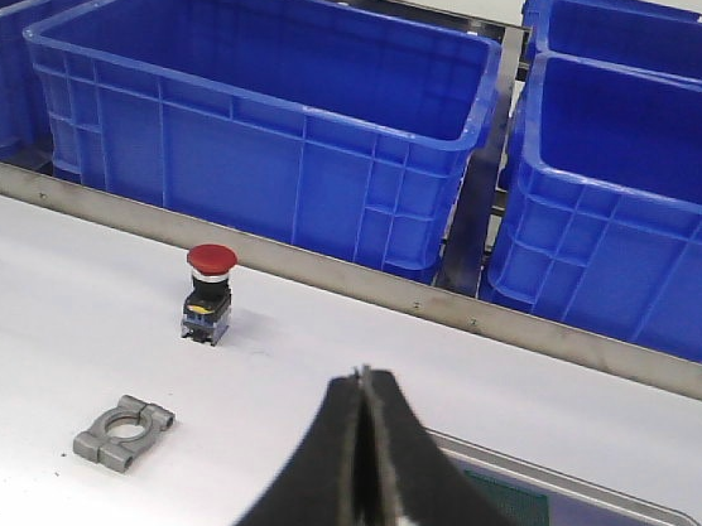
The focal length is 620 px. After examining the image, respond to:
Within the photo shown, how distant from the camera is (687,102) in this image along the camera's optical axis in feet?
2.235

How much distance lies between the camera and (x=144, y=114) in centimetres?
57.6

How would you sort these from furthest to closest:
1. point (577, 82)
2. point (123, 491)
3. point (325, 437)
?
point (577, 82)
point (123, 491)
point (325, 437)

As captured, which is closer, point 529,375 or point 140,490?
point 140,490

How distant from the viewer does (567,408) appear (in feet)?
1.660

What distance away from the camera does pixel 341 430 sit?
0.091 m

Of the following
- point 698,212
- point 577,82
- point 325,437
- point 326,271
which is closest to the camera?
point 325,437

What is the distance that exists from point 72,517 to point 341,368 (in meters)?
0.217

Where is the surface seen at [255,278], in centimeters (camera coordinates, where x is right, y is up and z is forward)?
(-9.2, -1.5, 59.8)

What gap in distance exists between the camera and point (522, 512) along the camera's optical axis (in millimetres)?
408

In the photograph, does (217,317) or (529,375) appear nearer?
(217,317)

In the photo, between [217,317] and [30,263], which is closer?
[217,317]

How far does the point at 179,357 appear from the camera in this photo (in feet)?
1.600

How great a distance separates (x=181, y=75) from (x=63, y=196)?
205mm

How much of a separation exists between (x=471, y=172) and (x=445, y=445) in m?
0.380

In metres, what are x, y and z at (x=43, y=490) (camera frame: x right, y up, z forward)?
(-0.181, -0.134, 0.372)

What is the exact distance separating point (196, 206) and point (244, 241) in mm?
60

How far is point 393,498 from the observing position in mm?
75

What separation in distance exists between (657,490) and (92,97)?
1.892ft

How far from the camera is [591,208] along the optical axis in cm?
48.5

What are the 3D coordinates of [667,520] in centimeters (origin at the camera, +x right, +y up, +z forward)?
(21.2, -17.2, 41.7)

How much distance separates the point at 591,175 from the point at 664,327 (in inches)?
10.88

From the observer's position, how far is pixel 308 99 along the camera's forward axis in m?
0.823
